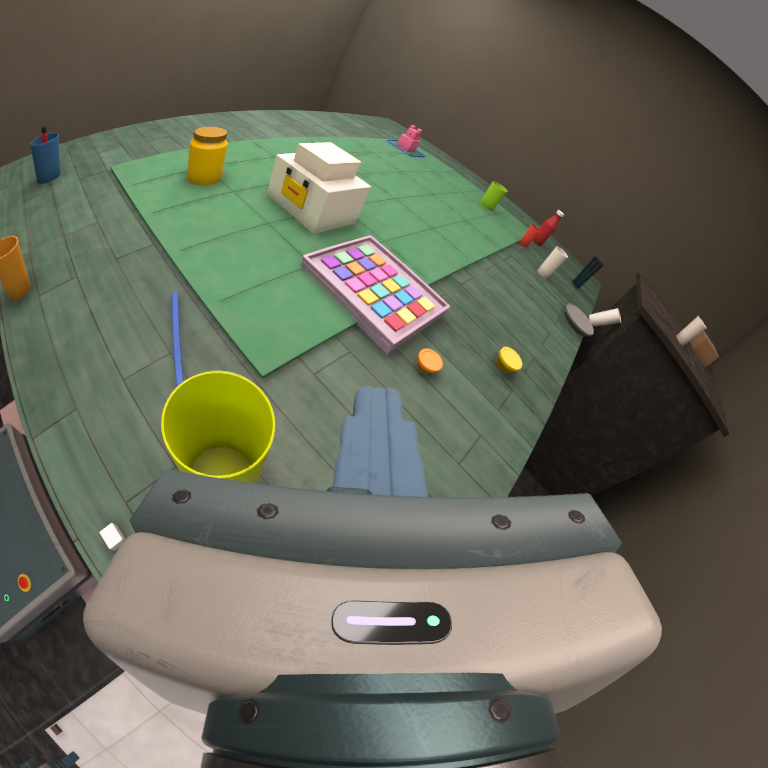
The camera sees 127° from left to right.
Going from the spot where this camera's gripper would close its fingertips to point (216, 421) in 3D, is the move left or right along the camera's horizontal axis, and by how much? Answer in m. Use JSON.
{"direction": "left", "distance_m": 0.195}

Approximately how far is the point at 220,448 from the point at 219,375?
177 millimetres

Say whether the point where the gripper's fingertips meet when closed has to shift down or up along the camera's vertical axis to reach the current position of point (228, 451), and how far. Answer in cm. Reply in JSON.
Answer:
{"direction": "down", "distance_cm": 8.3}

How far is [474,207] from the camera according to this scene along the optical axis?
131.9 centimetres

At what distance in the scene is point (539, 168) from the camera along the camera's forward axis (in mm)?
1729

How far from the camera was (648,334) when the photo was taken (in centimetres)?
99.9

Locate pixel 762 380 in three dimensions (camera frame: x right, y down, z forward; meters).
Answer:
(1.919, -0.018, 1.000)

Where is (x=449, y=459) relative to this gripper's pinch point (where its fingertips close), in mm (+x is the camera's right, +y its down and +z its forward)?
(118, 122, 429)

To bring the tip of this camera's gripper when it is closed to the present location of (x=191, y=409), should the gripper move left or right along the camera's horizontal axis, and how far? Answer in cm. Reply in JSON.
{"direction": "left", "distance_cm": 19.7}

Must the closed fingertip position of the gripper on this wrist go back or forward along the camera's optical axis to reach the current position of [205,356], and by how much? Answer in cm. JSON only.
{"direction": "forward", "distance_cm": 34.4}

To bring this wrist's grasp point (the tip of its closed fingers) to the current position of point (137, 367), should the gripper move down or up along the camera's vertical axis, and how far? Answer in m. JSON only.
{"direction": "up", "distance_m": 0.036}

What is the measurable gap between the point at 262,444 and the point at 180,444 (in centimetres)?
9.5

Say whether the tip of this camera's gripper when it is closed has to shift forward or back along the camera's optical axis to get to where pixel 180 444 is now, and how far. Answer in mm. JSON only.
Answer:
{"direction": "forward", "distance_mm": 169}

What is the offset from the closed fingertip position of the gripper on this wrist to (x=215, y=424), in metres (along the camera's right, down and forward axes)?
(-0.199, 0.038, 0.218)

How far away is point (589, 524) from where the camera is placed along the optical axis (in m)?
0.068

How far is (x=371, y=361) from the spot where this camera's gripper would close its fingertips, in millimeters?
480

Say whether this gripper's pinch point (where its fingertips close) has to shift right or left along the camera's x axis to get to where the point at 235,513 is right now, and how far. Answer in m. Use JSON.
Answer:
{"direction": "left", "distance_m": 0.028}

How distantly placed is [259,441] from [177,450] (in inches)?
3.71

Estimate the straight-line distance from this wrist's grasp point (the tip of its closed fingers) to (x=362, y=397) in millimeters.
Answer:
18

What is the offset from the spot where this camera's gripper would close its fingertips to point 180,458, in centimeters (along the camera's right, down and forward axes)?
(-22.3, 7.3, 17.2)
